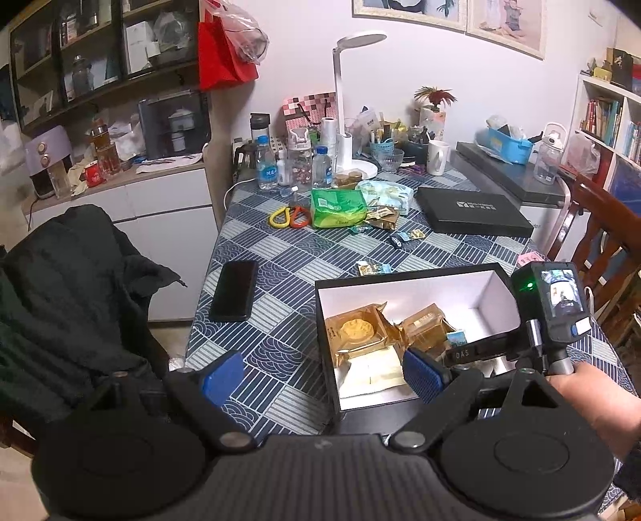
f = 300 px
In camera coordinates, the green packet at x=339, y=209 has a depth of 0.700 metres.
Checking the flat black case at x=474, y=211 against the dark coat at x=72, y=289, the one with less depth is the dark coat.
The distance between the lens and the spot at x=414, y=373 is 0.124 metres.
As the crow flies, the dark coat at x=72, y=289 to the flat black case at x=474, y=211 is 0.933 metres.
